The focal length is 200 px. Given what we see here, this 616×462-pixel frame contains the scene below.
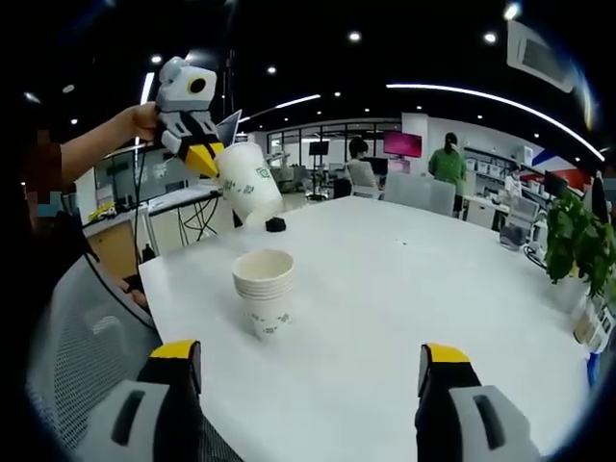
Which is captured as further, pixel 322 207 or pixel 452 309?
pixel 322 207

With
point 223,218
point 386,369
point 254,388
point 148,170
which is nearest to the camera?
point 254,388

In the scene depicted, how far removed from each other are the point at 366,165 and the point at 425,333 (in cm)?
208.2

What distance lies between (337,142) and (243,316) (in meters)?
5.83

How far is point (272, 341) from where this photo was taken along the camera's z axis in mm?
251

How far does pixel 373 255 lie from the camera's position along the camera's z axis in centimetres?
48.5

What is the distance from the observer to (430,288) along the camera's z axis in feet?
1.15

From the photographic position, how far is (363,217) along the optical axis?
80.1 cm

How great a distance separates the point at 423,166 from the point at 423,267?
470.4cm

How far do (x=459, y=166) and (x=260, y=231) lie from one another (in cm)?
231.8

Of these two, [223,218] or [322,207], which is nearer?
[322,207]

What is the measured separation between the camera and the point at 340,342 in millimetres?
250

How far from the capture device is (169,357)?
0.07 m

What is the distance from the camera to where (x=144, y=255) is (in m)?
1.58

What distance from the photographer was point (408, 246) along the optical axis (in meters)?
0.53

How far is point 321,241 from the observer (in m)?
0.57

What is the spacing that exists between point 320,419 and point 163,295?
1.170 feet

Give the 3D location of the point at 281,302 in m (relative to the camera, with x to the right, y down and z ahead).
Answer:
(-0.030, 0.062, 0.220)

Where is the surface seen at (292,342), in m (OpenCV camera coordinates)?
(-0.022, 0.127, 0.251)

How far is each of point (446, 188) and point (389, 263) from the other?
2.639 feet

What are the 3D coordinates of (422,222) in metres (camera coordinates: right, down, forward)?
(0.481, -0.105, 0.760)

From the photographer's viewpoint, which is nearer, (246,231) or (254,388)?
(254,388)

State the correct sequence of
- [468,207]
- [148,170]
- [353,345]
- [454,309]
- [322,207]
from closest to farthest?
[353,345]
[454,309]
[322,207]
[468,207]
[148,170]
